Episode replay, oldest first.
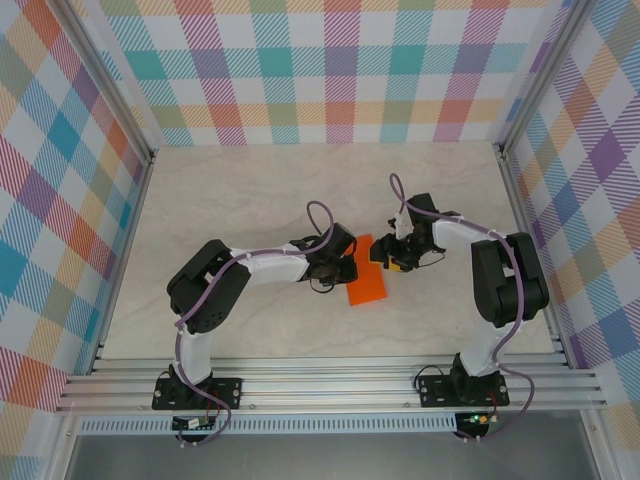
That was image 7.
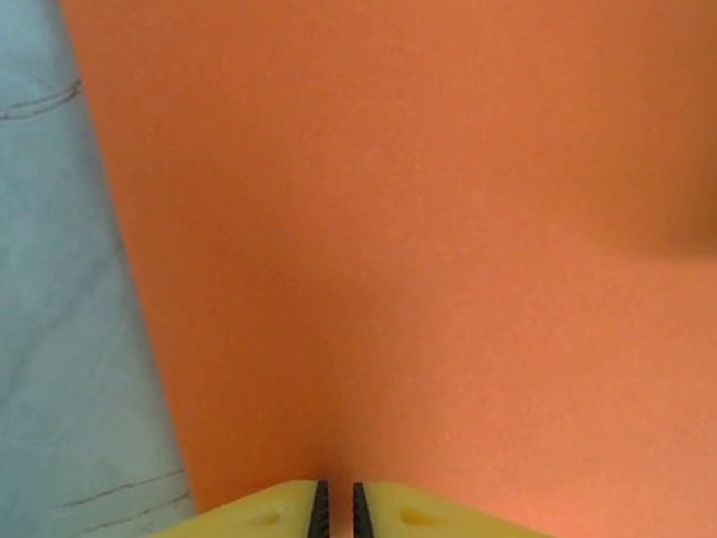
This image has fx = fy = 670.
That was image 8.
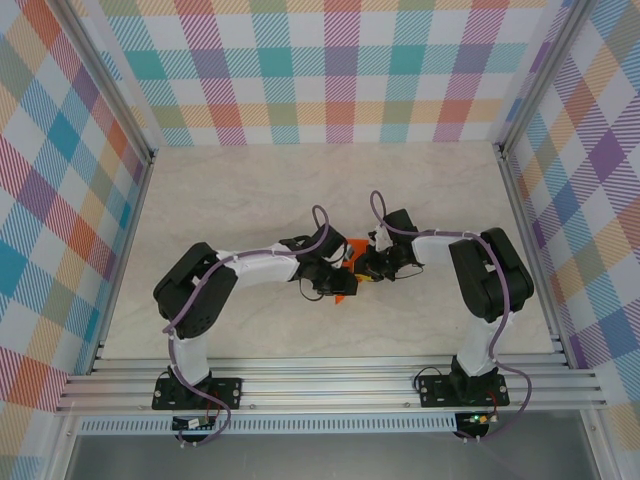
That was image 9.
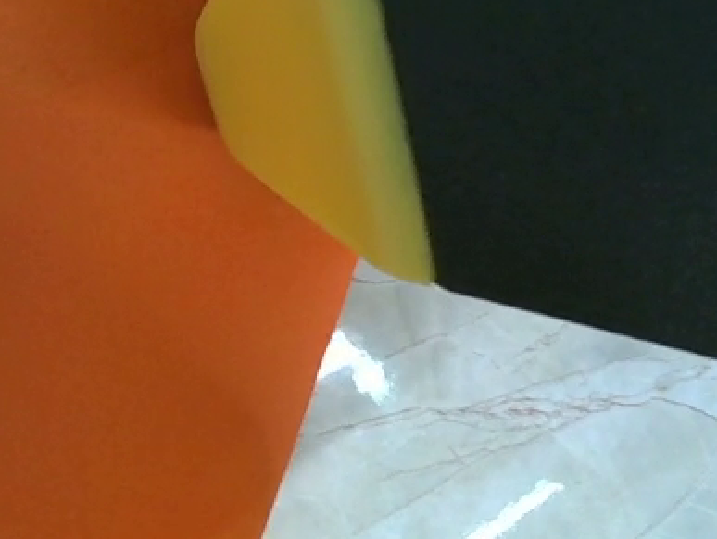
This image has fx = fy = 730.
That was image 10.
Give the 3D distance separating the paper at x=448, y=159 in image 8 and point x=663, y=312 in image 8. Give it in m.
0.057 m

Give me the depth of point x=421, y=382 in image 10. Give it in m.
0.119 m

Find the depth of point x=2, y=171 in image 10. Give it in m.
0.082 m

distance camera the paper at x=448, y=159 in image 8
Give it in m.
0.097 m

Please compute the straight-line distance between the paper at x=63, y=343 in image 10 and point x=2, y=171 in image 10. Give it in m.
0.021 m

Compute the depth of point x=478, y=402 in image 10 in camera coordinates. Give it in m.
0.126 m

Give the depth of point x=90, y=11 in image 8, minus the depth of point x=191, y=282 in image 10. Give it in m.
-0.022 m

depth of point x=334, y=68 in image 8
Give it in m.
0.086 m

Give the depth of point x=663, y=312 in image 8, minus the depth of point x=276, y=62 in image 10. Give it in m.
0.058 m

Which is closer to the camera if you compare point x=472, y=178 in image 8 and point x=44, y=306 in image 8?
Point x=44, y=306 in image 8

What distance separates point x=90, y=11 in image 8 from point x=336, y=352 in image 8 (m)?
0.053 m

